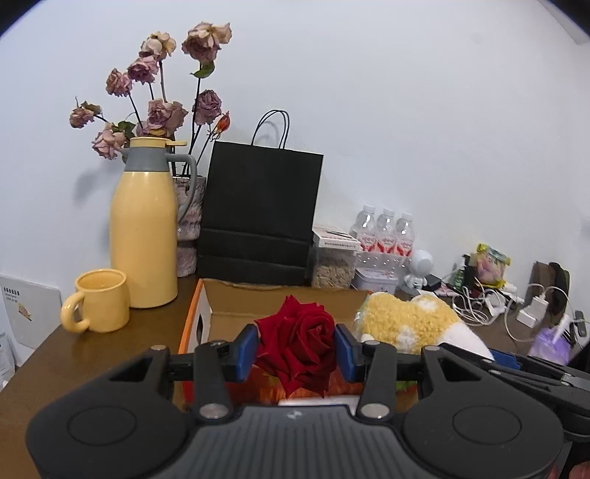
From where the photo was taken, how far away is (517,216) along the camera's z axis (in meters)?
0.803

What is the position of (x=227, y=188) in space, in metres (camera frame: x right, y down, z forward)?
(-0.153, -0.174, 0.579)

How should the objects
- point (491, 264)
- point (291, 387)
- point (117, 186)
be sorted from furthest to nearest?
point (491, 264)
point (117, 186)
point (291, 387)

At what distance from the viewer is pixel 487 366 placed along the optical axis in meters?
0.134

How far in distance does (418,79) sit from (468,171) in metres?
0.340

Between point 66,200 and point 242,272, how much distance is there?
63.0cm

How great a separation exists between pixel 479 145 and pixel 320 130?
56.1cm

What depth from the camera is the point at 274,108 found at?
0.623 metres

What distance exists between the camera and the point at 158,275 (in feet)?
1.511

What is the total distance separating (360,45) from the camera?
580 mm

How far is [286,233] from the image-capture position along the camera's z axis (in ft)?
2.024

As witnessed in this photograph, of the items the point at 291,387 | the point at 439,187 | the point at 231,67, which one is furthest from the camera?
the point at 439,187

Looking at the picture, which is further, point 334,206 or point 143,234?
point 334,206

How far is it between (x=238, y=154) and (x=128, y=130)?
269 millimetres

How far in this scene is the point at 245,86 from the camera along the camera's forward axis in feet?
1.947

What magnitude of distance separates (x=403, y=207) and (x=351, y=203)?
0.164 m

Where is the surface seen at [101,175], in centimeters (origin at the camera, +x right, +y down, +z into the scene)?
(-55.7, -26.0, 61.0)

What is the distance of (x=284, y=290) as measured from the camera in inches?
19.60

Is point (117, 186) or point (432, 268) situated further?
point (432, 268)

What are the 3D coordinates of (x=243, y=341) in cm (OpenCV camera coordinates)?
(-2.4, 3.5, 12.2)

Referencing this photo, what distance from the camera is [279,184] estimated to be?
58.5 cm

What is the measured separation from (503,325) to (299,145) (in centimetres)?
77.1
